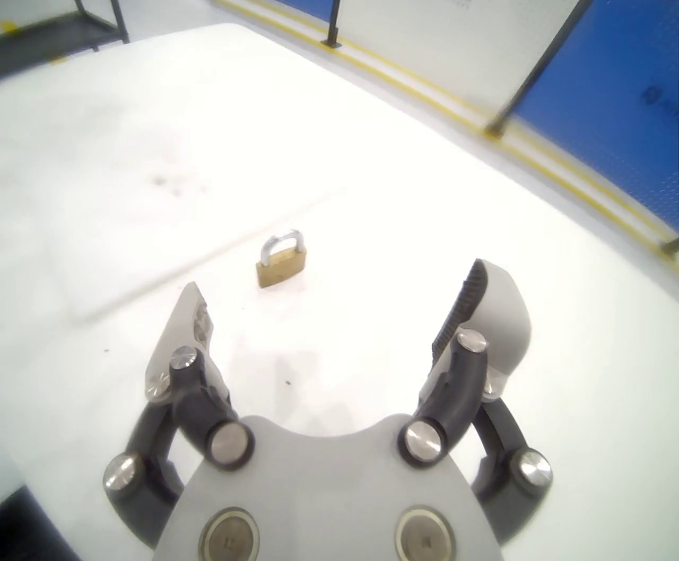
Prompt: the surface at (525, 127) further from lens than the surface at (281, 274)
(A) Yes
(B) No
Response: A

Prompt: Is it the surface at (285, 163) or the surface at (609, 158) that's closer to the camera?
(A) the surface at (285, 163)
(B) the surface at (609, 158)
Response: A

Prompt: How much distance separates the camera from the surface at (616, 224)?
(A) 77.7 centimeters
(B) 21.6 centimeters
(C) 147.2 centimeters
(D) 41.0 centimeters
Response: C

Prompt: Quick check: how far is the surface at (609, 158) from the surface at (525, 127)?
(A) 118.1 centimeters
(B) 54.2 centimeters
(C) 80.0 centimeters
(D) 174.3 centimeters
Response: B

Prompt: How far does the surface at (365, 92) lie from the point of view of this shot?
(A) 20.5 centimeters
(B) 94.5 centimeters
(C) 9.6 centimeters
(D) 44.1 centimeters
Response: D

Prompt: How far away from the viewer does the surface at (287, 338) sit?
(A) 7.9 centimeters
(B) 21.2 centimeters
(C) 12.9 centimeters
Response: B

